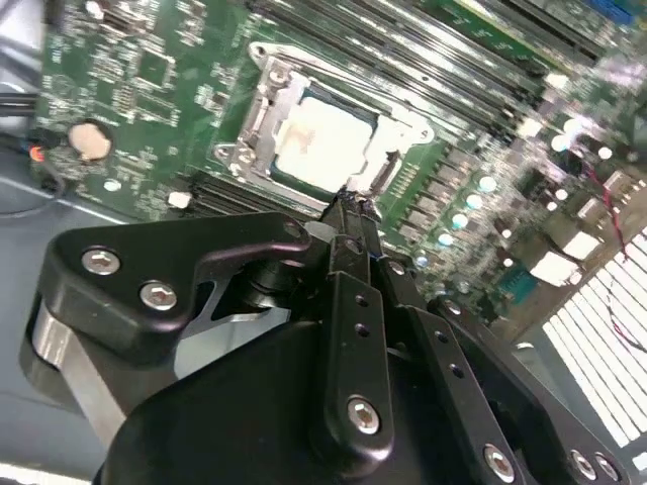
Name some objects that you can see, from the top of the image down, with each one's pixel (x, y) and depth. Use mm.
- black cable: [32, 97], 216 mm
- green motherboard: [484, 115], 207 mm
- black cable: [55, 174], 220 mm
- red wire: [607, 195], 219 mm
- black cable: [631, 341], 186 mm

